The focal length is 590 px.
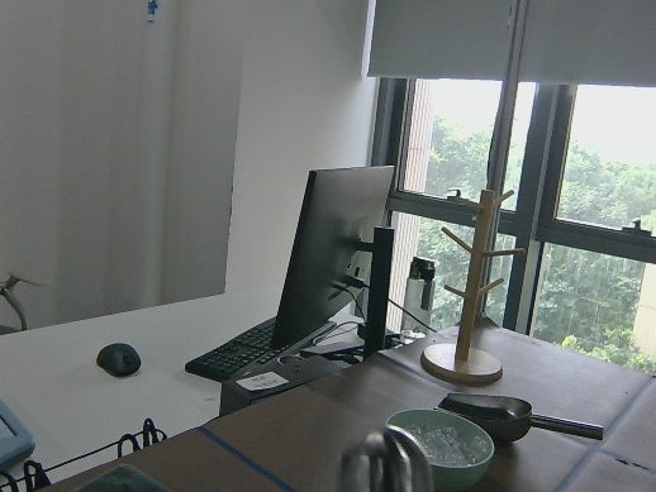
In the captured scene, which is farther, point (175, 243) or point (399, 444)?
point (175, 243)

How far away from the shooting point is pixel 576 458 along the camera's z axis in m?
0.824

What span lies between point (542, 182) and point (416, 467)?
273.4 centimetres

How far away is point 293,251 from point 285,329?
0.141 m

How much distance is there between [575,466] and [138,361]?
0.813m

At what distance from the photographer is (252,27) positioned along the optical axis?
2.330 m

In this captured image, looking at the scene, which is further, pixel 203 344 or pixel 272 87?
pixel 272 87

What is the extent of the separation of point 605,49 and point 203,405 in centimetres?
206.8

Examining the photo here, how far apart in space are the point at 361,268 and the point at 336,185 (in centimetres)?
34.7

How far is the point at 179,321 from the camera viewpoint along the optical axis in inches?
58.15

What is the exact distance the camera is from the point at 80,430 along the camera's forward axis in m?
0.954

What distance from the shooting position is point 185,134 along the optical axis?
254.7 centimetres

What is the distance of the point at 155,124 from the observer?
2.530 metres

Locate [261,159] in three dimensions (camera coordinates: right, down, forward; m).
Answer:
(-0.284, -0.368, 2.516)

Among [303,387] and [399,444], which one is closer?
[399,444]

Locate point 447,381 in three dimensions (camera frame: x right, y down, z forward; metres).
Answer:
(0.211, 0.239, 1.043)

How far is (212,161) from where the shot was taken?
246.8 cm

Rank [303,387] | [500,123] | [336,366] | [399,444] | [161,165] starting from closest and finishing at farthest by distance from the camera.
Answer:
[399,444], [303,387], [336,366], [500,123], [161,165]

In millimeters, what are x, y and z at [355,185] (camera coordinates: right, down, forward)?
(53, -118, 1135)

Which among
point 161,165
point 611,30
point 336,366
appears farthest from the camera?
point 161,165

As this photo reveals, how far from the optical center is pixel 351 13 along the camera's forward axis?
9.131 feet

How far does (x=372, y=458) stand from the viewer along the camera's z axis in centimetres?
16.6

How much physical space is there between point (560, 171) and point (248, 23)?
1515 millimetres
